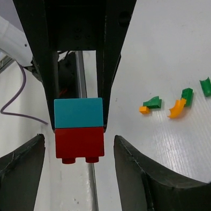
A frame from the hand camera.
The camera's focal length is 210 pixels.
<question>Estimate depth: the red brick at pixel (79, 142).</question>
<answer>13.0 centimetres</answer>
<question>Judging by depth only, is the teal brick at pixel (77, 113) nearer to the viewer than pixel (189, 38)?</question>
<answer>Yes</answer>
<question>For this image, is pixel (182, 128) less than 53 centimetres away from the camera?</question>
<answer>Yes</answer>
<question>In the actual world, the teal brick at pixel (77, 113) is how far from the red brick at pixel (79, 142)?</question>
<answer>1.8 centimetres</answer>
